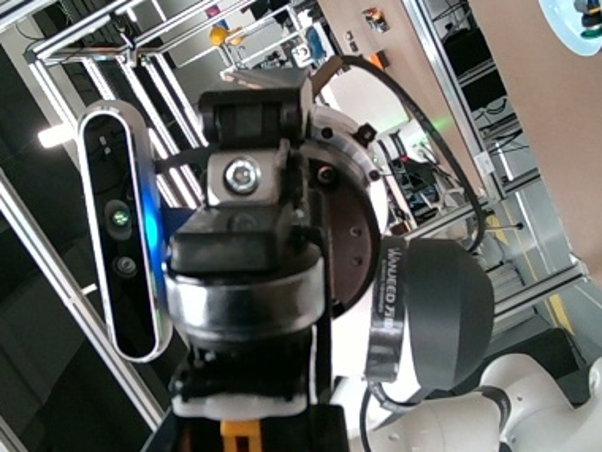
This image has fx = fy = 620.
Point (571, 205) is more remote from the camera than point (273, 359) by 1254 millimetres.
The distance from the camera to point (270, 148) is 149 millimetres.
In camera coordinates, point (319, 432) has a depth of 139 millimetres.
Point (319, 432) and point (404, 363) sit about 257 millimetres from each other.
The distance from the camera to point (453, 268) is 374 millimetres.
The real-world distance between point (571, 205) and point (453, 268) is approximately 1137 millimetres.
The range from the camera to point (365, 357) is 384 millimetres.
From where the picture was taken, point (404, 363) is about 386 millimetres away.
